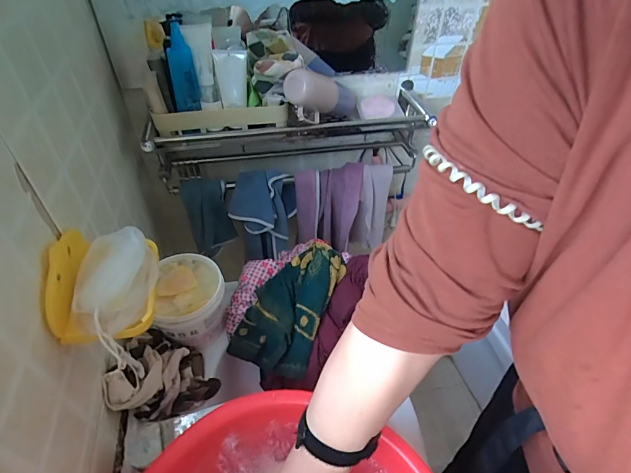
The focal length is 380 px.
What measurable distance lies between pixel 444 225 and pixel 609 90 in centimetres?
10.7

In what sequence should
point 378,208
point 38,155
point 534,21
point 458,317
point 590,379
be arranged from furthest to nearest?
1. point 378,208
2. point 38,155
3. point 458,317
4. point 590,379
5. point 534,21

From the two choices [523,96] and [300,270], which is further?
[300,270]

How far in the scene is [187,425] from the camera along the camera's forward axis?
0.447 meters

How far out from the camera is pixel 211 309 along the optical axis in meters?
0.568

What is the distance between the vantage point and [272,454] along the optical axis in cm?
45.6

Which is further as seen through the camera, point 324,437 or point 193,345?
point 193,345

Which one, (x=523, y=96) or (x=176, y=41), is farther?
(x=176, y=41)

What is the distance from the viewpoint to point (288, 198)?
2.780ft

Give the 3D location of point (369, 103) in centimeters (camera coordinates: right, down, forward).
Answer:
(11.8, -28.8, 81.3)

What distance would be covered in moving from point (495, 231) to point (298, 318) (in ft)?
1.381

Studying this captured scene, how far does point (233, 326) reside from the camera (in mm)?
630

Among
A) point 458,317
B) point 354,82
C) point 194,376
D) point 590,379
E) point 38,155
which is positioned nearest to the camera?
point 590,379

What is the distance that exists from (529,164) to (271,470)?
1.363ft

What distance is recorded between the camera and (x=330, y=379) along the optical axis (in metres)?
0.338

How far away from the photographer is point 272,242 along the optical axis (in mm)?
897

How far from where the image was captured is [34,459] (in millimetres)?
339

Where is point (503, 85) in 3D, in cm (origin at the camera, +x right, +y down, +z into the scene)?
(10.2, -8.2, 20.4)

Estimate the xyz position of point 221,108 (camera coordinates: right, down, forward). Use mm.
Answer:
(-173, -237, 698)

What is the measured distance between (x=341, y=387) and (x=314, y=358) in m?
0.265

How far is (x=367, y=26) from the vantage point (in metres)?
1.216

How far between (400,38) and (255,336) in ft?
6.357

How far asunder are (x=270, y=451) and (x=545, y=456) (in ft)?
0.974
